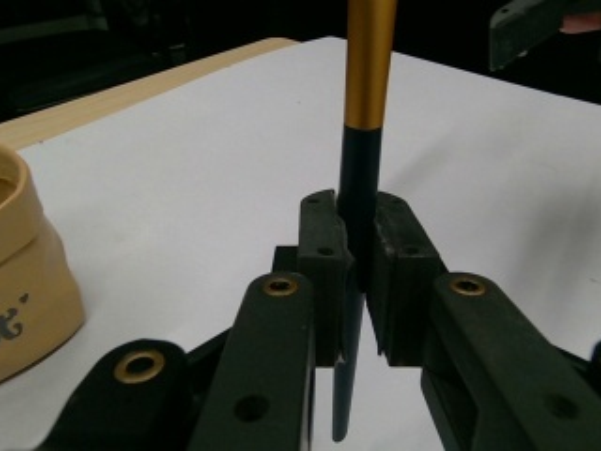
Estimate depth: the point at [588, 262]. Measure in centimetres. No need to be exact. The depth is 24 centimetres.
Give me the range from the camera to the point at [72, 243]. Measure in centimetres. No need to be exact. Estimated at 24 centimetres.
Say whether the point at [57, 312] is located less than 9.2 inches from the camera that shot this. yes
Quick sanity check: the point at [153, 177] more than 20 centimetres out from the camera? yes
